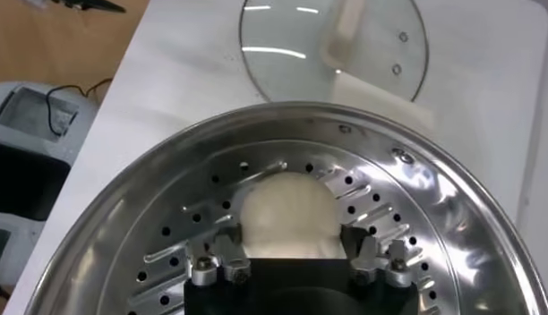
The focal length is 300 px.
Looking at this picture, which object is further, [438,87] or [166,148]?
[438,87]

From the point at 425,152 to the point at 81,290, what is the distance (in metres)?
0.229

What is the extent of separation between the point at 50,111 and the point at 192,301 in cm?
101.6

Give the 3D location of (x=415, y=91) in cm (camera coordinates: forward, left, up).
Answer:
(44.0, -21.0, 9.8)

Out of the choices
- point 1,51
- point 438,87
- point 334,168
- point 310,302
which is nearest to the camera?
point 310,302

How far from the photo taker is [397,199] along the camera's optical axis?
24.3cm

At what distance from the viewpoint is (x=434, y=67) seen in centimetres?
45.7

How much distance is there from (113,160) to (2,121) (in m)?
0.744

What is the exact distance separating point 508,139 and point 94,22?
142.0 centimetres

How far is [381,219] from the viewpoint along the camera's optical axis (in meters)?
0.244

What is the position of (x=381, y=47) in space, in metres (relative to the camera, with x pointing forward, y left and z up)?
(0.449, -0.163, 0.166)

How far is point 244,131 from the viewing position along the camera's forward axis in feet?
0.654

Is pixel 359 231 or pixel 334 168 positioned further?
pixel 334 168

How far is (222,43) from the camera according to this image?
1.391ft

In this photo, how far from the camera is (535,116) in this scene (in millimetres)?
461

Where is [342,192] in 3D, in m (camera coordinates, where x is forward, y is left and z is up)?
(0.244, -0.057, -0.029)

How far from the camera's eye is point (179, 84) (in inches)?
16.00

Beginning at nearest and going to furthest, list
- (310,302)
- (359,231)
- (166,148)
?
(310,302)
(166,148)
(359,231)

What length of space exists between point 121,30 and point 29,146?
61.9cm

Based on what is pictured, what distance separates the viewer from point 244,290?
0.467ft

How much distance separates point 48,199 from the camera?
2.612 feet

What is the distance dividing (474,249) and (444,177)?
0.195ft

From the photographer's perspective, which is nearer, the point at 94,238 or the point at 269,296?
the point at 269,296
